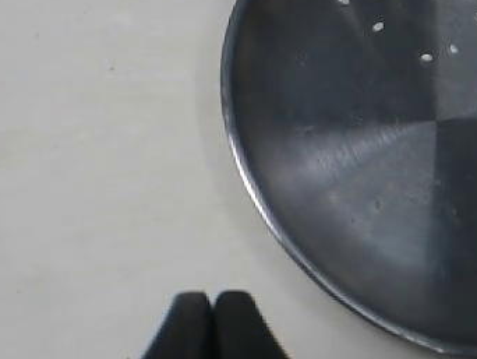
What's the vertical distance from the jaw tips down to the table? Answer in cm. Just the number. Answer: 12.3
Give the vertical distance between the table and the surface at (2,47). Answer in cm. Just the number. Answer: 0.0
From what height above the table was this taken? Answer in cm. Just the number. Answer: 24.2
